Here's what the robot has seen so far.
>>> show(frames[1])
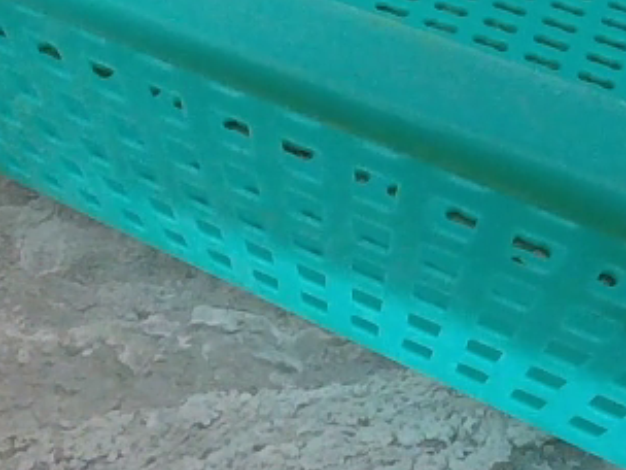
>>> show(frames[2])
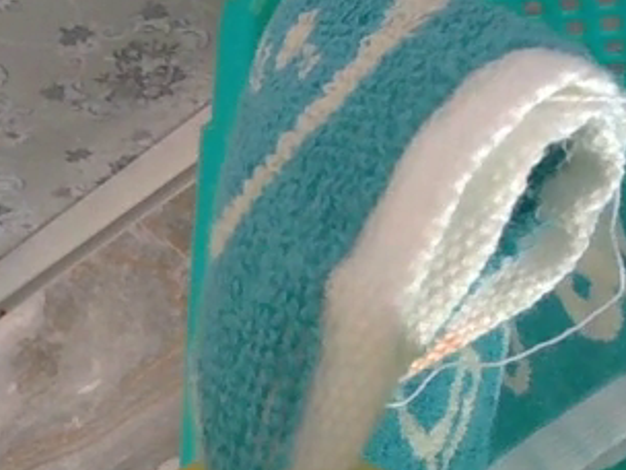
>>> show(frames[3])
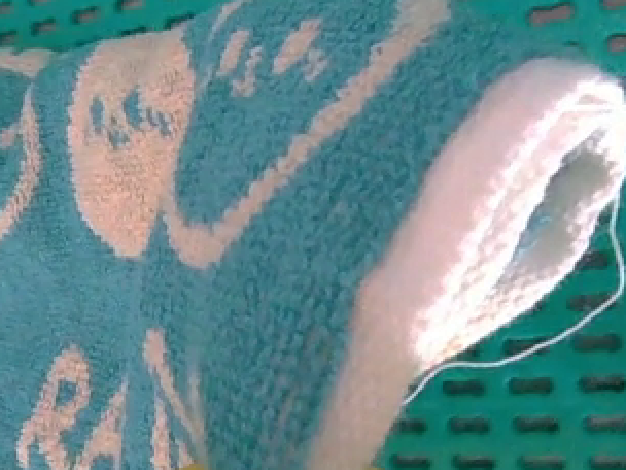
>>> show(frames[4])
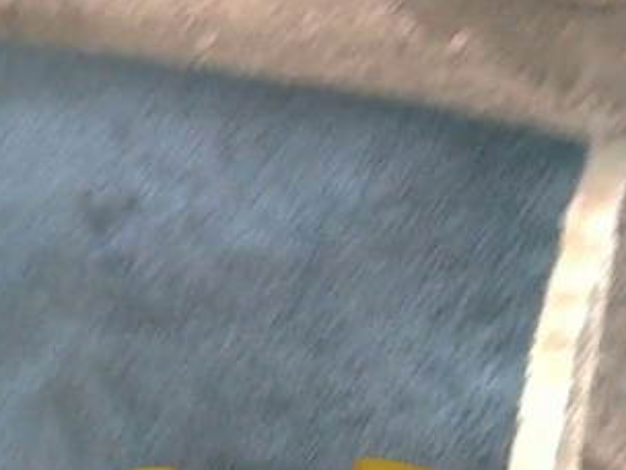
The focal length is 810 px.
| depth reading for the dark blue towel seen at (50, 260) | 16.1cm |
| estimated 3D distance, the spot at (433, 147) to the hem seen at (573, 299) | 3.4cm |
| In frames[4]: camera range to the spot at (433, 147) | 14.0cm |
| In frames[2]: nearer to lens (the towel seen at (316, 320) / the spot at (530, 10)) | the towel seen at (316, 320) |
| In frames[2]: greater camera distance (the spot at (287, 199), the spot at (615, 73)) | the spot at (615, 73) |
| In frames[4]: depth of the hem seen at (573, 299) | 13.6cm |
